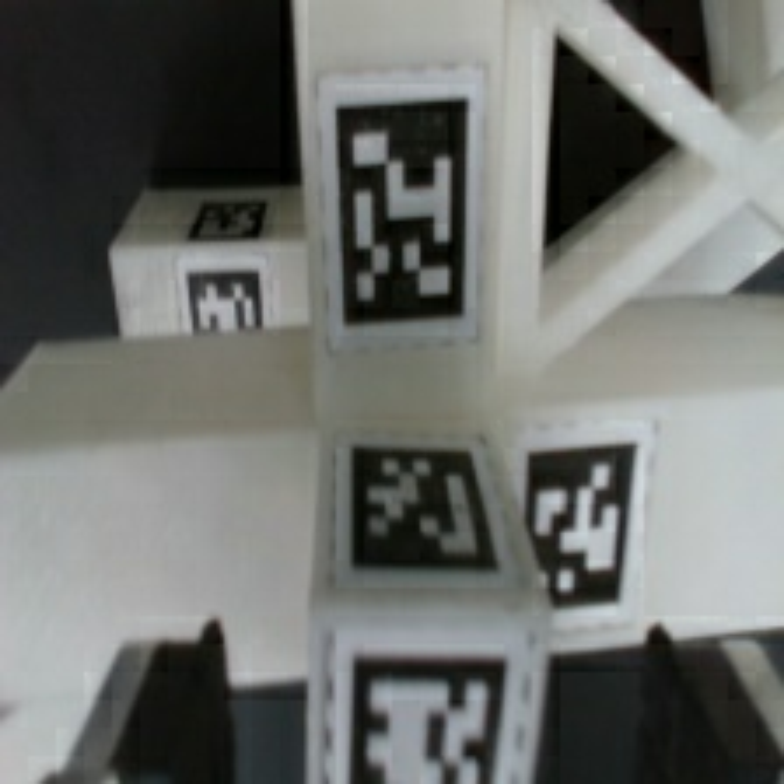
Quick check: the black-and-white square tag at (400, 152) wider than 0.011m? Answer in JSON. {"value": true}
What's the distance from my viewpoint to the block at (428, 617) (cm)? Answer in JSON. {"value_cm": 7.1}
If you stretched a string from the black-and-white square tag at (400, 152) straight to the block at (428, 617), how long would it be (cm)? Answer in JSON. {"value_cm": 4.0}
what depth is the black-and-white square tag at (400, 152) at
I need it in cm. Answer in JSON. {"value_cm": 8.6}
